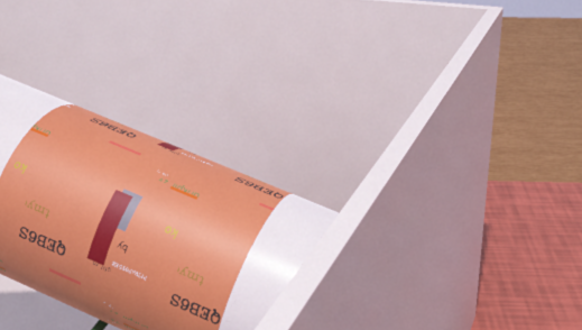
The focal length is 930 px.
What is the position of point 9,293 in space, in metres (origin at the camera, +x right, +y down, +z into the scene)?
(-0.205, 0.094, 0.678)

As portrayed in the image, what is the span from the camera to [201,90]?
2.147 ft

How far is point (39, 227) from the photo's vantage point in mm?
402

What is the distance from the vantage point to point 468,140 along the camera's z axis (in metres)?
0.503

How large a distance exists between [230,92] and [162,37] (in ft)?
0.201

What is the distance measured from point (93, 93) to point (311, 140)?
17.0 cm

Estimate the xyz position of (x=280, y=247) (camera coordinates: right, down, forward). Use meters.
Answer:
(-0.004, 0.034, 0.387)

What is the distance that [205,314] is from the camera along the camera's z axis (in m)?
0.387

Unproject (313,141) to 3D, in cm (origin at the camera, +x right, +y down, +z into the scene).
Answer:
(1.5, -1.6, 63.9)

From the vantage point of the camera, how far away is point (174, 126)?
26.49 inches

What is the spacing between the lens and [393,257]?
0.353 metres

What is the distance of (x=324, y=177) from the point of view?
2.119ft

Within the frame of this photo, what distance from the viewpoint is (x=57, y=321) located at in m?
0.643

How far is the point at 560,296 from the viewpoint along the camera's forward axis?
0.679m
